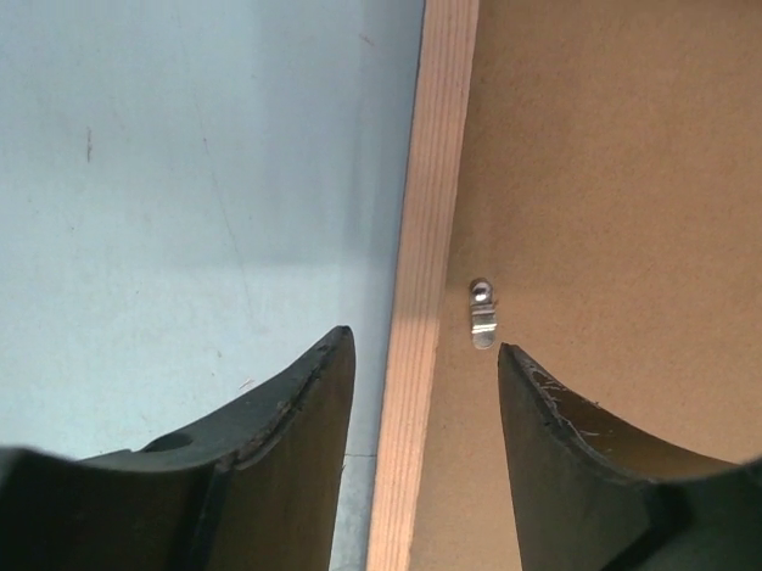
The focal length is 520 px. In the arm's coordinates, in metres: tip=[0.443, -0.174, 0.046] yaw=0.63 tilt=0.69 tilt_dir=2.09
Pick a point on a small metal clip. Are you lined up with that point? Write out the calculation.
Small metal clip: pixel (481, 291)
Going straight down, the gripper lands at: (417, 334)
Offset right in the picture ≈ 0.022 m
Offset up in the picture ≈ 0.012 m
Picture right, in the arm's axes = (cos(yaw), sin(yaw)) = (cos(0.63), sin(0.63)) = (0.808, 0.589)
Picture up, in the arm's axes = (-sin(yaw), cos(yaw)) = (-0.589, 0.808)
Move = offset right * picture right + offset up * picture up = 0.022 * (0.808, 0.589) + 0.012 * (-0.589, 0.808) = (0.011, 0.023) m
New position = tip + move = (0.443, -0.174) + (0.011, 0.023) = (0.454, -0.151) m
Length of the move = sqrt(0.011^2 + 0.023^2) = 0.025 m
Lined up (within 0.02 m)? 0.025 >= 0.02, so no
